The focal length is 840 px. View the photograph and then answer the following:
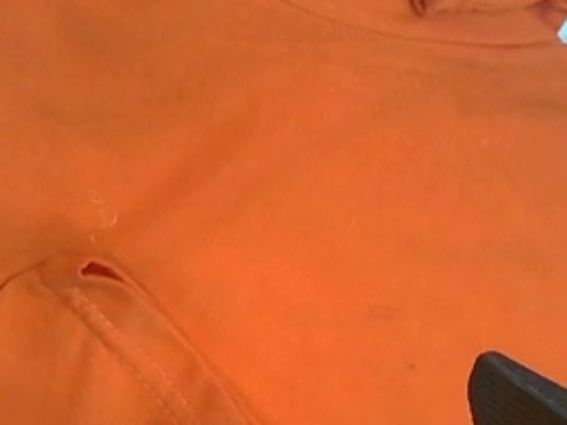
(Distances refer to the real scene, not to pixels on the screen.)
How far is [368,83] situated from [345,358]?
0.291 ft

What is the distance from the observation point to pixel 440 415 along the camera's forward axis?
29.2 centimetres

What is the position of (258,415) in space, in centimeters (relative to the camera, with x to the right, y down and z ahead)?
(-0.8, 6.6, 26.7)

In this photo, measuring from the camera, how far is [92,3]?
0.231 m

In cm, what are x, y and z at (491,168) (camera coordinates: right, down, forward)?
(7.0, -1.4, 28.7)

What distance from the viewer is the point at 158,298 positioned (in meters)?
0.248

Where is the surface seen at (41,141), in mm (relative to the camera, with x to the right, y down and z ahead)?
(-68, -20, 231)

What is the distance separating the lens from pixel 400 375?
0.284m

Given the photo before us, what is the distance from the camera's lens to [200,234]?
0.251 meters

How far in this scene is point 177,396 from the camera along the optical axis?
0.816 ft

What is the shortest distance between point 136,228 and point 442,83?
0.110m

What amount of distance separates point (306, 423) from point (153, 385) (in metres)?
0.057

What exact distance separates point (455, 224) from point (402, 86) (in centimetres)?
5.0

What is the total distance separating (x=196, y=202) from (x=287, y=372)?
0.064m

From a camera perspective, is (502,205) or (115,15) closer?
(115,15)

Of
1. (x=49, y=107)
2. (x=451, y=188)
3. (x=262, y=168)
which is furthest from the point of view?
(x=451, y=188)

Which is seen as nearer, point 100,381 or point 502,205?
point 100,381

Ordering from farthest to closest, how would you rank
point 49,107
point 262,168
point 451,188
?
point 451,188
point 262,168
point 49,107

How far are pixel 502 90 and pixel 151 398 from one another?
0.152 metres

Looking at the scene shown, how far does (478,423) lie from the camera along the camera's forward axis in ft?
0.472

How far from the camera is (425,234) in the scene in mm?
281

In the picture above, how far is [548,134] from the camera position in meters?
0.293
